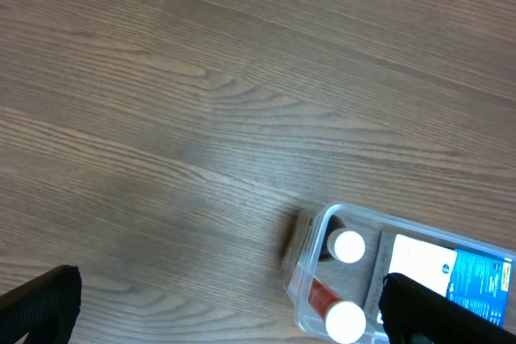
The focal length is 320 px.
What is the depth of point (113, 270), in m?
0.378
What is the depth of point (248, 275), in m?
0.395
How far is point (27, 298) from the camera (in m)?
0.072
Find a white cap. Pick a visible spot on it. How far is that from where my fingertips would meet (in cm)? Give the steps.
Where the fingertips would meet: pixel (226, 283), depth ≈ 9.5 cm
White cap: pixel (346, 320), depth ≈ 26.3 cm
Ahead = object depth − fingertip depth = 26.3 − 9.5 = 16.8 cm
Right of the fingertips ≈ 9.9 cm
Down from the fingertips ≈ 9.0 cm
Distance = √(ahead² + right² + down²) = √(16.8² + 9.9² + 9.0²) = 21.5 cm
